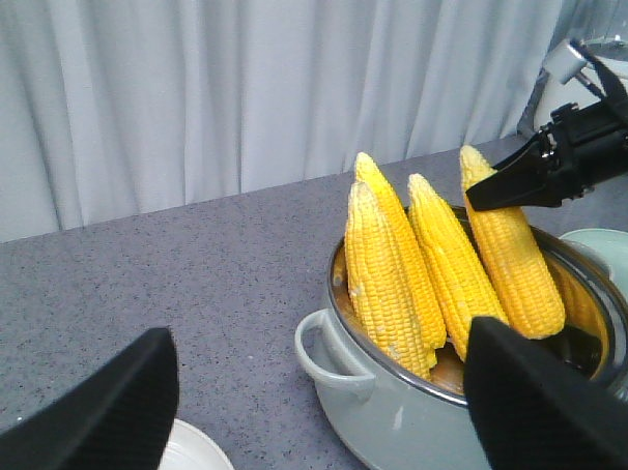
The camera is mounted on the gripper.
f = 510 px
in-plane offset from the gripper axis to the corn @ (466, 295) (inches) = 5 right; 6 down
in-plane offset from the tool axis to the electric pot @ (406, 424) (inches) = 2 right; 7 down
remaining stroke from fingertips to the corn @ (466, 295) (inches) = 11
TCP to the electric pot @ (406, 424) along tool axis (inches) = 7
